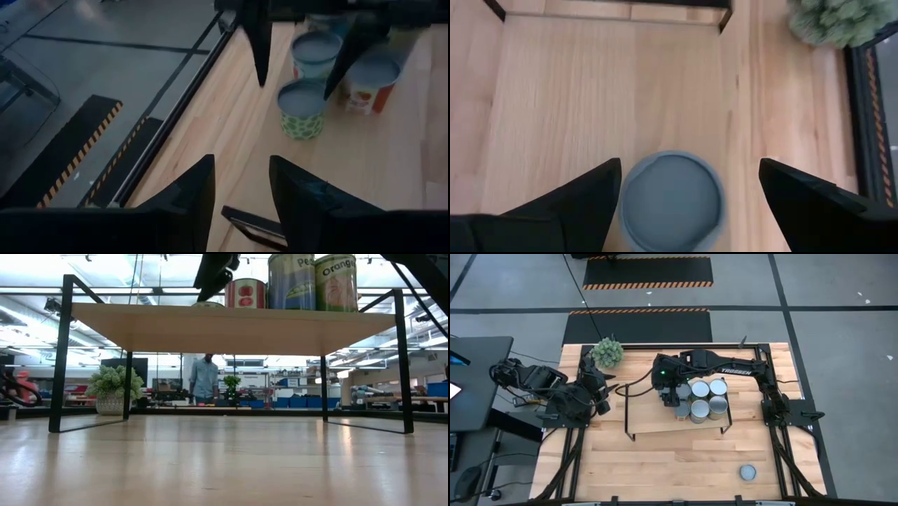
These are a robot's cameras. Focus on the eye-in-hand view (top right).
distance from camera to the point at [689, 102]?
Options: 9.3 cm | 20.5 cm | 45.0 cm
20.5 cm
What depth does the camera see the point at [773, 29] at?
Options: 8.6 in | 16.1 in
16.1 in
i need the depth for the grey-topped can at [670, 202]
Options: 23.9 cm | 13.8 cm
13.8 cm
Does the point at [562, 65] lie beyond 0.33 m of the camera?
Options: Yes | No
No
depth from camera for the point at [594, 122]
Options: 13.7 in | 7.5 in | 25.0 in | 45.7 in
7.5 in
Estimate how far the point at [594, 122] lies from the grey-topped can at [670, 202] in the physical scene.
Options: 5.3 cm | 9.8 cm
9.8 cm
